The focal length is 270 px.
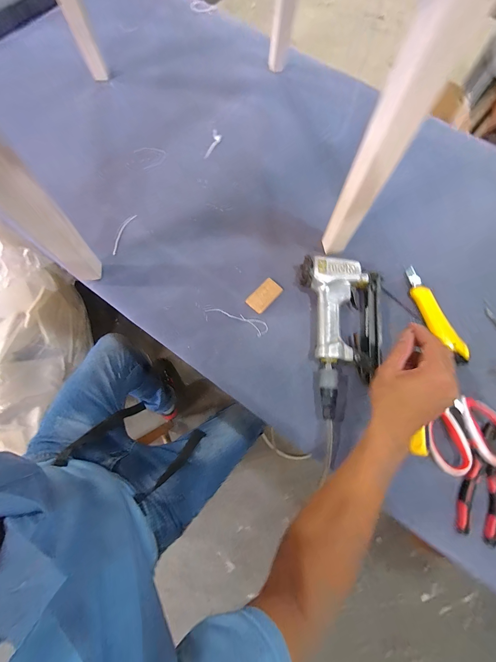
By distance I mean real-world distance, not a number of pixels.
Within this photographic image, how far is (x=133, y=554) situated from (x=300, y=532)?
193 millimetres

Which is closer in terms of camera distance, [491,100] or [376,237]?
[376,237]

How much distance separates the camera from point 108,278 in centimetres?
46.9

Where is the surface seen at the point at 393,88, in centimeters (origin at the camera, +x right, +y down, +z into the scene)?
(14.3, -23.9, 26.5)

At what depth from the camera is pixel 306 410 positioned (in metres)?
0.42

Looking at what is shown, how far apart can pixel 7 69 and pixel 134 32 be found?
31.1cm

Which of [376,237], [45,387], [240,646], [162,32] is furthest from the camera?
[45,387]

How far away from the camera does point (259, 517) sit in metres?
1.00

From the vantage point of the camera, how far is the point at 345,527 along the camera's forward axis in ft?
0.98

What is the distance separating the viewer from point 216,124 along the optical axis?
1.911 feet

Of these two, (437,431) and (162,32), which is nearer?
(437,431)

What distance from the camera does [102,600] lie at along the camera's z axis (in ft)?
0.69

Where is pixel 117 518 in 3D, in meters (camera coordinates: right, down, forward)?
(-0.175, 0.251, 0.362)

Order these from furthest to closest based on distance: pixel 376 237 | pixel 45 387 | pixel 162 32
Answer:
pixel 45 387
pixel 162 32
pixel 376 237

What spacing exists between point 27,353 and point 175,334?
67.9 centimetres

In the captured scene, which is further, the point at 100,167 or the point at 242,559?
the point at 242,559

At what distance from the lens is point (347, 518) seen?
303mm

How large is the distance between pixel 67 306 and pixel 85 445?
62.7cm

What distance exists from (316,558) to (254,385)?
0.22 metres

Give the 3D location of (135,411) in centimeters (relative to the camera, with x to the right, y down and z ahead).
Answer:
(-29.5, 20.9, 70.6)

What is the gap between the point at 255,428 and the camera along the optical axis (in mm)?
670

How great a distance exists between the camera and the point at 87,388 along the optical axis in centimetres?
63.4

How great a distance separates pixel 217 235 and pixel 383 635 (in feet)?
4.55
